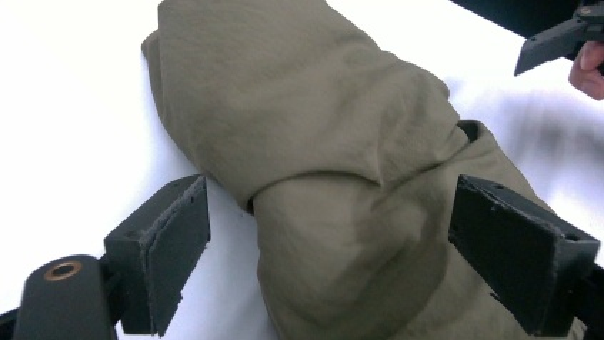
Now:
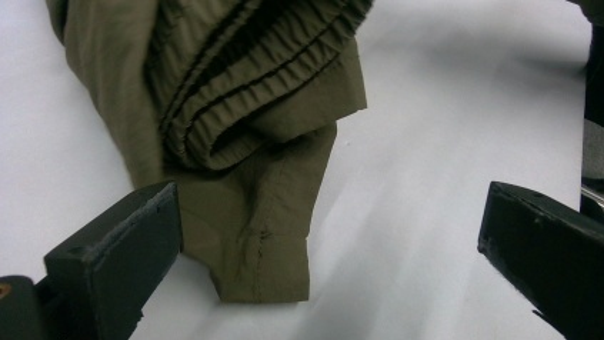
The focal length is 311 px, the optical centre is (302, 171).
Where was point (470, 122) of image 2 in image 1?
hidden
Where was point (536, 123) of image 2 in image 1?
out of view
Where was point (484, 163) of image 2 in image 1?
out of view
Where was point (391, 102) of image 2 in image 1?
hidden
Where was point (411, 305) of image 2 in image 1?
out of view
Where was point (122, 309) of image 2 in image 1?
on the gripper
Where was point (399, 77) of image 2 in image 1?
hidden
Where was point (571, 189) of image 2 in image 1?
out of view
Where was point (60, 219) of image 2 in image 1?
out of view
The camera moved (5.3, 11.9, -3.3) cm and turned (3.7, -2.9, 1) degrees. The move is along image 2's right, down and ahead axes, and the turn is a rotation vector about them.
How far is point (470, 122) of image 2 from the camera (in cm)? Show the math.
Same point in image 1: hidden, so can't triangulate
Depth by eye ≈ 21.7 cm
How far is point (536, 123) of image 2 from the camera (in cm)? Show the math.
Same point in image 1: out of view, so can't triangulate
Depth by eye ≈ 22.9 cm
